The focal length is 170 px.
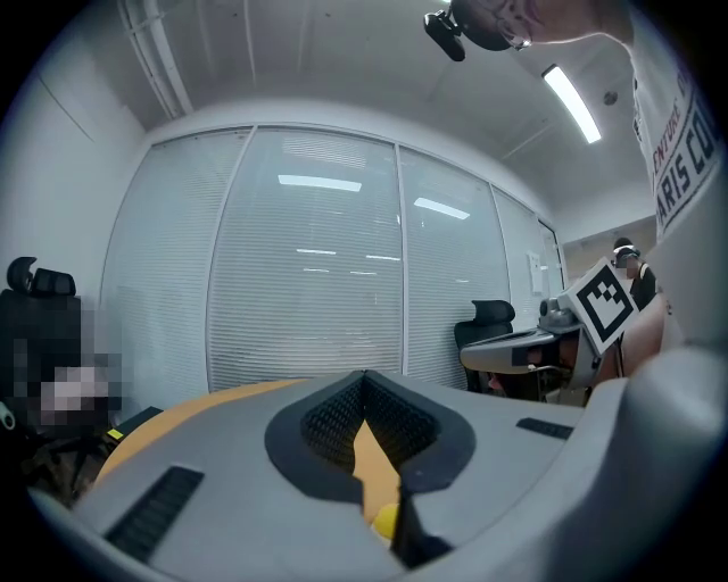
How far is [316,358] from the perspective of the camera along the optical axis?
823mm

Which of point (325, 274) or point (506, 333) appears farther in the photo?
point (506, 333)

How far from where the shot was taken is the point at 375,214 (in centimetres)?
100.5

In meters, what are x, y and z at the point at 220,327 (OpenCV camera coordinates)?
(-0.732, 0.206, 0.717)

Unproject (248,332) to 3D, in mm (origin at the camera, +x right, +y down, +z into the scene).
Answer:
(-575, 225, 754)

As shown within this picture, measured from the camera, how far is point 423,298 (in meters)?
1.009

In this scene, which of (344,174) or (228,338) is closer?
(228,338)

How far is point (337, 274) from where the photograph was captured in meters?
0.903

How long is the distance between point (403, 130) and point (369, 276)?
1.414m

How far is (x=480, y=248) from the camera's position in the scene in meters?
1.209

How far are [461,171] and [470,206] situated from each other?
0.408 metres

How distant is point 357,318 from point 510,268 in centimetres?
148.3

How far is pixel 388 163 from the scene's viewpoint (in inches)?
42.89

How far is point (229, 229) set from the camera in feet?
2.558

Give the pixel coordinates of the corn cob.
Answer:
(385,520)

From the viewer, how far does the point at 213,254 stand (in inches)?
29.21

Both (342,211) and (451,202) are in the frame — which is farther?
(451,202)

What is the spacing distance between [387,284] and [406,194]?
0.658 metres
